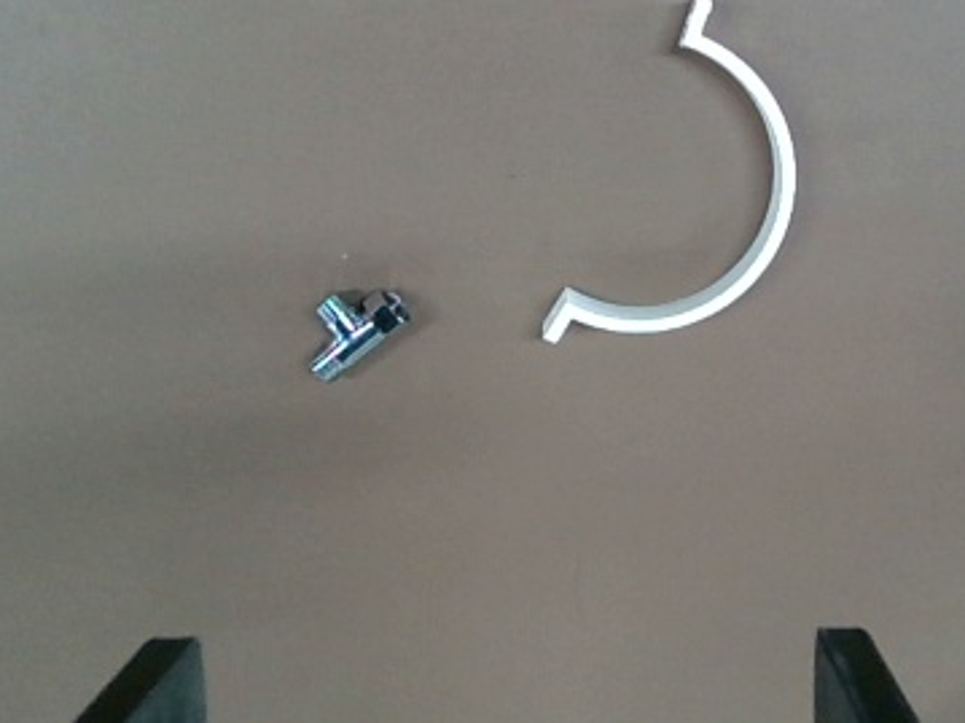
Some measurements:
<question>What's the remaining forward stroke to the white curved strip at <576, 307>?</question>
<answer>About 39.2 cm</answer>
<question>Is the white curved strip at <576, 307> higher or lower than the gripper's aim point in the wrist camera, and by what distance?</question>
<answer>Up 0.5 cm</answer>
